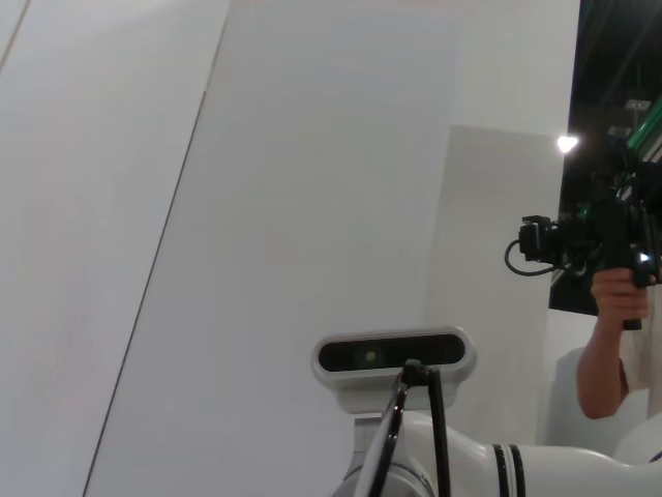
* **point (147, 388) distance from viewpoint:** 86.4 centimetres
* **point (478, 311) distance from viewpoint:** 195.2 centimetres
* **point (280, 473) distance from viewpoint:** 83.1 centimetres
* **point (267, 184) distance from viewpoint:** 96.2 centimetres
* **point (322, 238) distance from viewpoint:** 93.6 centimetres
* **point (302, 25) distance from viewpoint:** 105.0 centimetres
